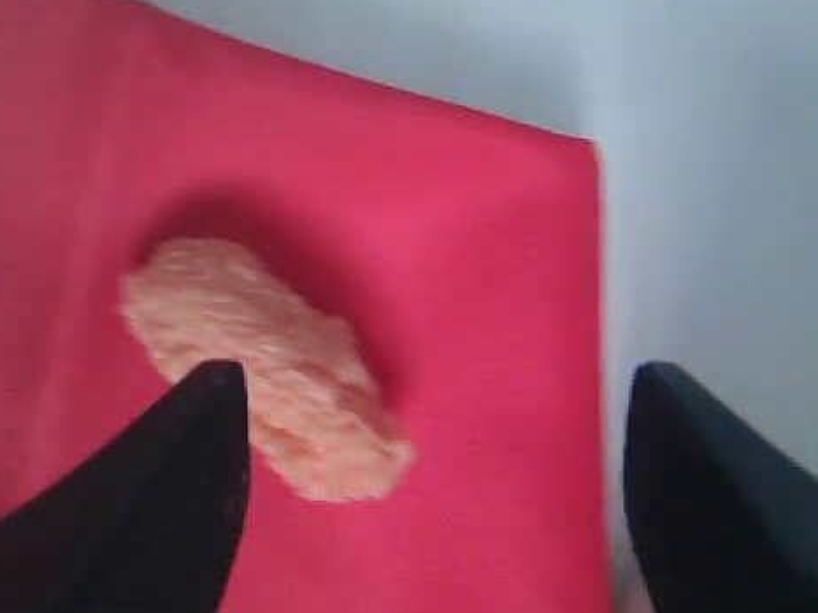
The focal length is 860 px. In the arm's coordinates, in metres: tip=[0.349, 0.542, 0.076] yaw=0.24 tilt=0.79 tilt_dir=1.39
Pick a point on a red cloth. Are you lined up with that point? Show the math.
Red cloth: at (81, 125)
Going straight down, the gripper lands at: (300, 440)
Error right in the picture ~ -0.052 m
Error up in the picture ~ 0.071 m
Picture right, in the arm's axes = (cos(yaw), sin(yaw)) = (cos(0.24), sin(0.24)) = (0.971, 0.238)
Picture up, in the arm's axes = (-sin(yaw), cos(yaw)) = (-0.238, 0.971)
Move = error right * picture right + error up * picture up = -0.052 * (0.971, 0.238) + 0.071 * (-0.238, 0.971) = (-0.067, 0.057) m
Goal = tip + move = (0.349, 0.542) + (-0.067, 0.057) = (0.282, 0.599) m
Distance to move = sqrt((-0.067)**2 + 0.057**2) = 0.088 m
Lined up (within 0.02 m)? 0.088 >= 0.02, so no
